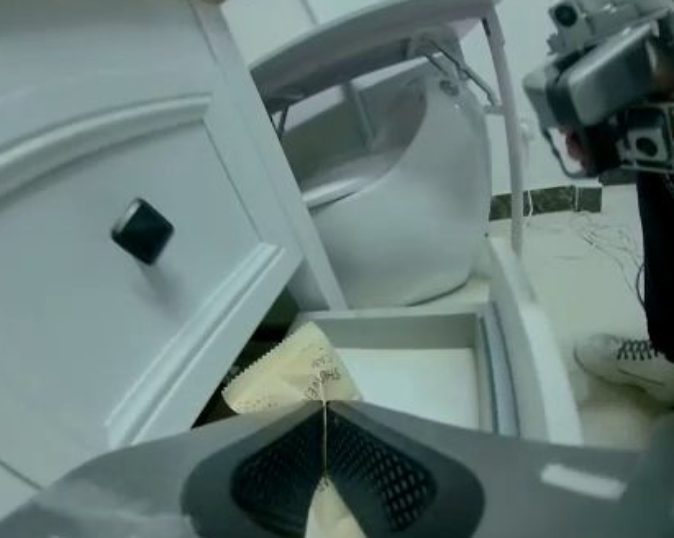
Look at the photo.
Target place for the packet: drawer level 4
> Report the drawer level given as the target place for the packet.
Level 4
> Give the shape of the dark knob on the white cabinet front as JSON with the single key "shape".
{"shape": "square"}
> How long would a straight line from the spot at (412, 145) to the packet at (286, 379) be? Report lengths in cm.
~55.3 centimeters
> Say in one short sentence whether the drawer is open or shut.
The drawer is open.
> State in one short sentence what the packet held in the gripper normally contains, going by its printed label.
It normally contains a shower cap.
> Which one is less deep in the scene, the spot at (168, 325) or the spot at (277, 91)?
The spot at (168, 325)
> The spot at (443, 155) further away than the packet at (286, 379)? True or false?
True
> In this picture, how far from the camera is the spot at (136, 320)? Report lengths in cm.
~11.2 centimeters
